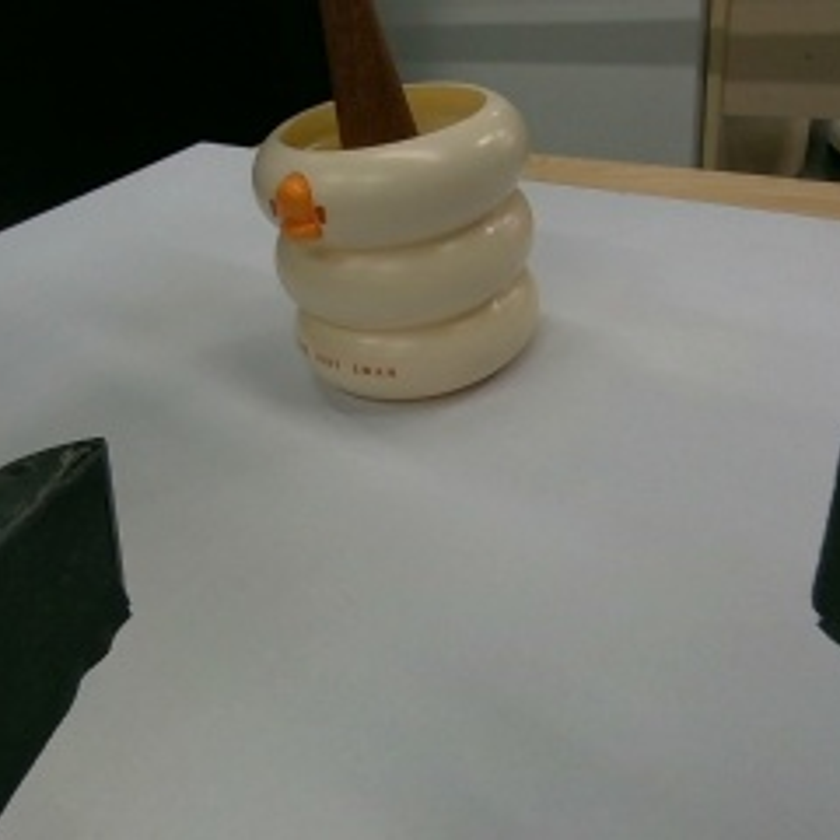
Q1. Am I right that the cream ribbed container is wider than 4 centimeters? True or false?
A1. True.

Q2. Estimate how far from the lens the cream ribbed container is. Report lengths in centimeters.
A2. 25.2 centimeters.

